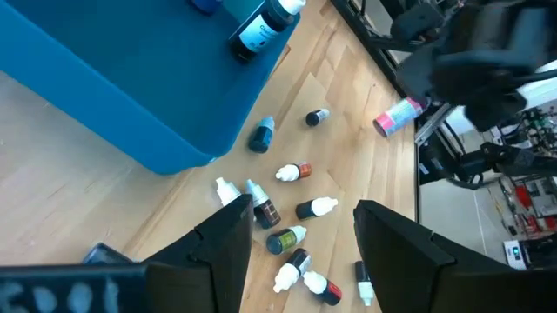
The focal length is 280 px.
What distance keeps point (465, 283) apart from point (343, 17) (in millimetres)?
699

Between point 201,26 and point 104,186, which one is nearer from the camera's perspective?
point 104,186

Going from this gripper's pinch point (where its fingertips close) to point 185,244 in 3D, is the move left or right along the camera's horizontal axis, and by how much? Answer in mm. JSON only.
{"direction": "left", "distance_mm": 32}

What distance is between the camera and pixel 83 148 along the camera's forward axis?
196mm

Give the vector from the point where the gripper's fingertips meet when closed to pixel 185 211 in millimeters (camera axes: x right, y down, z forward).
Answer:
(-88, 24, 120)

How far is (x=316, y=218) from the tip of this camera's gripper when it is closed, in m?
0.232

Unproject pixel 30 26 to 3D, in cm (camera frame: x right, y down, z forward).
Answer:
(-12.2, -6.5, 13.6)

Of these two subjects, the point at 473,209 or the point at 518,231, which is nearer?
the point at 473,209

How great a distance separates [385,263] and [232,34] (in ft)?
1.041

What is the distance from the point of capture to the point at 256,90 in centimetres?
23.8

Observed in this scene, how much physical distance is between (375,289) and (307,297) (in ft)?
0.712

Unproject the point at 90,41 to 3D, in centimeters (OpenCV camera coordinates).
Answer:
(-15.5, -9.6, 22.6)

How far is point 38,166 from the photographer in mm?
175

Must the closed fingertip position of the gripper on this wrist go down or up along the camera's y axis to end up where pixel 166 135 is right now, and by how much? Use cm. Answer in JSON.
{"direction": "up", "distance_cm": 3.4}

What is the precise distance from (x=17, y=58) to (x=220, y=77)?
0.175 metres

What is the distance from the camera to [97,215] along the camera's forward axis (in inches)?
7.38

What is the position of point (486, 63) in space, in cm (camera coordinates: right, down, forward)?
(16.4, -7.6, 22.3)

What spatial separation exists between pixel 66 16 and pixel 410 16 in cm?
36.8

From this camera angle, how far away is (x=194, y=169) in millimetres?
250

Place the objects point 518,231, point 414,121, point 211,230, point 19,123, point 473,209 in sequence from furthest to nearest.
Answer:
1. point 518,231
2. point 473,209
3. point 414,121
4. point 19,123
5. point 211,230

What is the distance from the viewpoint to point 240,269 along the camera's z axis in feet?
0.271

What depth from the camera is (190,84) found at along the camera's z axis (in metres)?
0.279

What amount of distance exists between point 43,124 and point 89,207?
63mm

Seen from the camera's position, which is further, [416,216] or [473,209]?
[473,209]

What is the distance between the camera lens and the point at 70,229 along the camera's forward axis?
0.174 meters

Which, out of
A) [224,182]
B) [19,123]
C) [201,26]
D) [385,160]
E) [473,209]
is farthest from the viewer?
[473,209]

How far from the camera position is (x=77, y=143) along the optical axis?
0.194m
